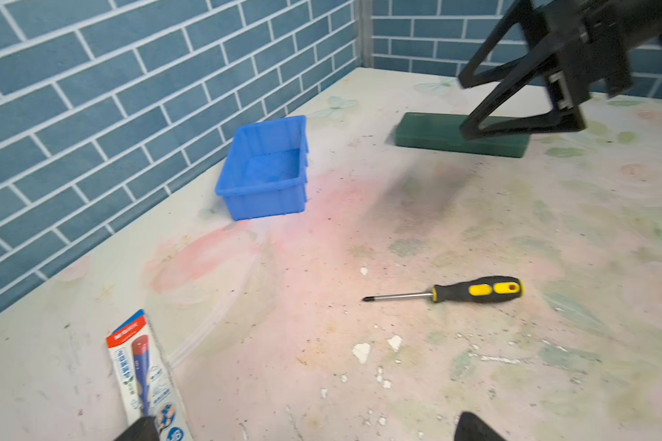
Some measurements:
- the screwdriver depth along approach from fingertips: 18.4 cm
- required lateral move for the screwdriver: Right
